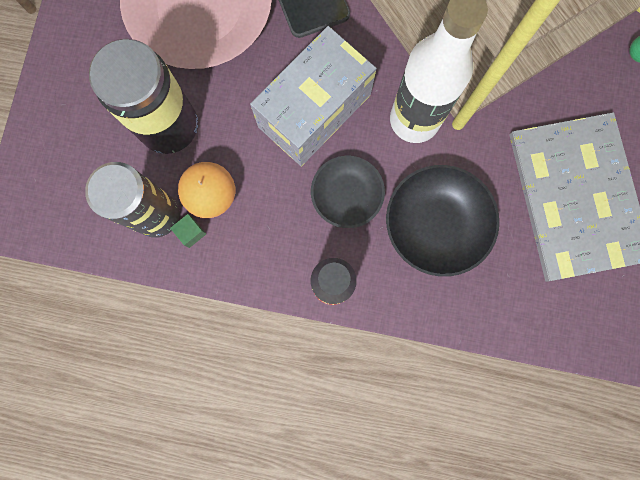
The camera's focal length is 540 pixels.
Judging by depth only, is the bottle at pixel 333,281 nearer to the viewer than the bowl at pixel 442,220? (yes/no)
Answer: Yes.
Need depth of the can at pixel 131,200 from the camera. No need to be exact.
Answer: ~487 millimetres.
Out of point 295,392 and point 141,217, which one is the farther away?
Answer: Point 295,392.
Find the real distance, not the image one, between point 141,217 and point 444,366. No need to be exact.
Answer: ~1085 millimetres.
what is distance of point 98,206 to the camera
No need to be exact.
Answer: ~486 millimetres.
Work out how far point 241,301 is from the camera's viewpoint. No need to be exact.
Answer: ~608 millimetres.
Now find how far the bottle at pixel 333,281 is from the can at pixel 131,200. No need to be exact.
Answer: ~197 millimetres.
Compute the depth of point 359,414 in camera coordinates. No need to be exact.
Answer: ~1400 millimetres.
